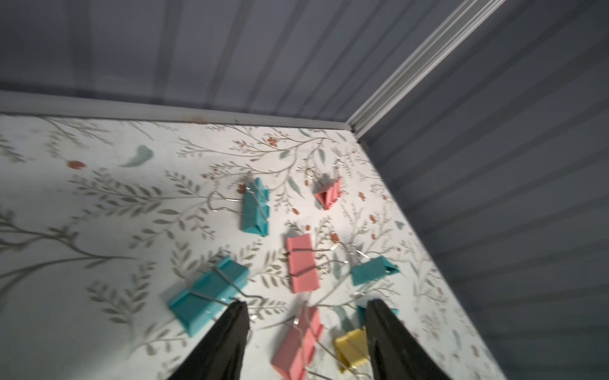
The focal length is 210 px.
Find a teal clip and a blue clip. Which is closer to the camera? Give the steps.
Teal clip: at (254, 224), depth ~ 19.4 cm
Blue clip: at (193, 309), depth ~ 13.8 cm
Depths: 13.8 < 19.4
Answer: blue clip
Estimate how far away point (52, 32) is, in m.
0.152
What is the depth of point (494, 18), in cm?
36.2
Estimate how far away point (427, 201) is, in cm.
47.2
